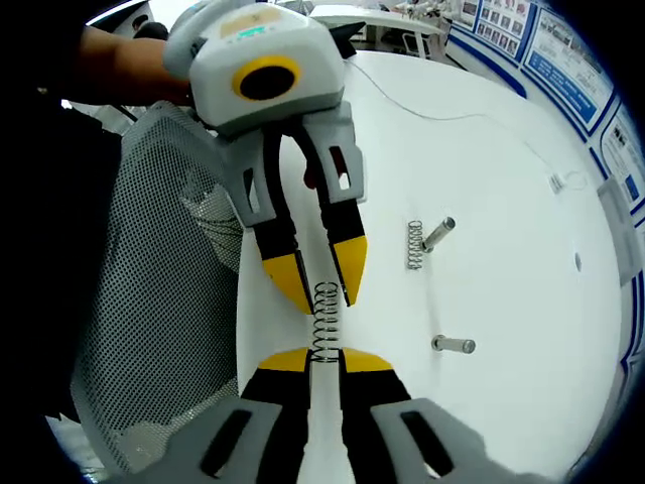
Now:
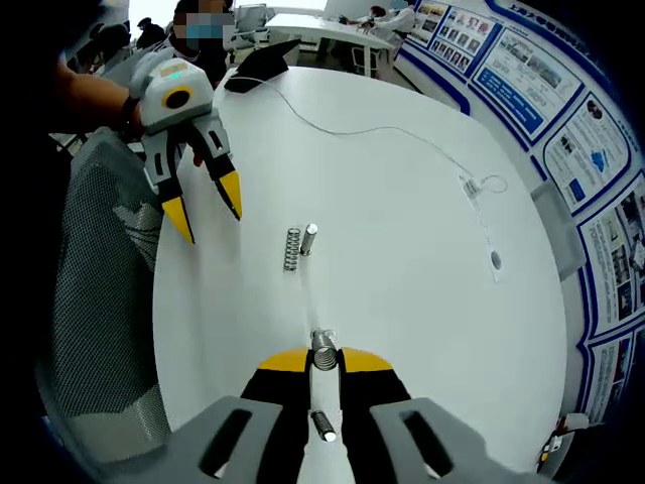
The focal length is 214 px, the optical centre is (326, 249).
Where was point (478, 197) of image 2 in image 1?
[562, 193]
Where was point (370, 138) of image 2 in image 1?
[464, 125]
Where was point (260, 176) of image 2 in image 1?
[366, 161]
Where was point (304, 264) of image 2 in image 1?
[428, 263]
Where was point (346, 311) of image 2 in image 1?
[467, 314]
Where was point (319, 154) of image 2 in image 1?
[423, 140]
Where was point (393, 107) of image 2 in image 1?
[472, 93]
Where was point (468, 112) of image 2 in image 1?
[525, 99]
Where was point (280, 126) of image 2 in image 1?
[373, 108]
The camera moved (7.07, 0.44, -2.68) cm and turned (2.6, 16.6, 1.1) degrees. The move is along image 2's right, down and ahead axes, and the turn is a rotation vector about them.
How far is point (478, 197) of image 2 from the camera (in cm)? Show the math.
Same point in image 1: (562, 193)
Lens distortion: too large to triangulate
Depth ≈ 40.9 cm
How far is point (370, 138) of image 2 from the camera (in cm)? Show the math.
Same point in image 1: (464, 125)
Lens distortion: too large to triangulate
Depth ≈ 38.5 cm
